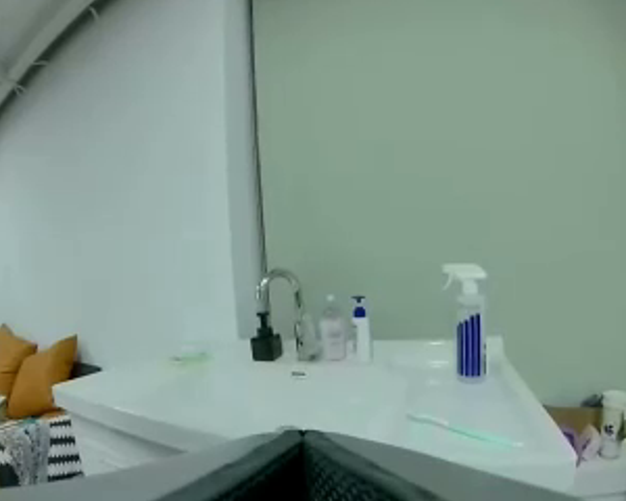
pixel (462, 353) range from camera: 60.1 cm
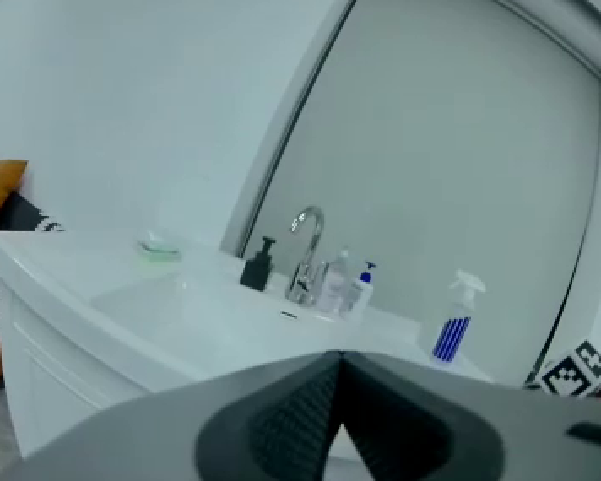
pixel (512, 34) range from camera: 81.4 cm
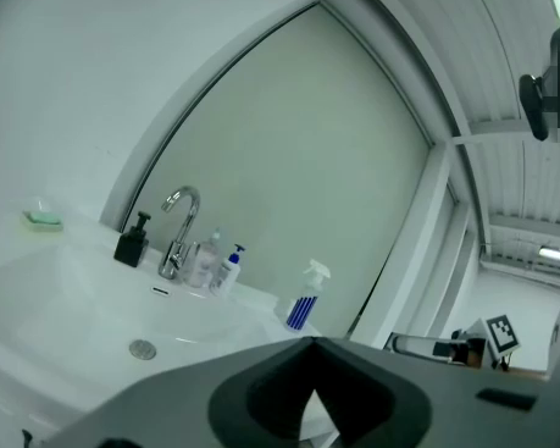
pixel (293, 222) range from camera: 92.3 cm
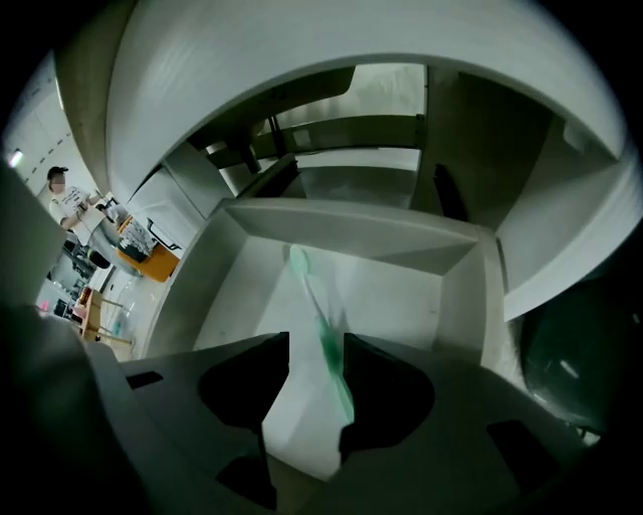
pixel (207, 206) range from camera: 15.5 cm
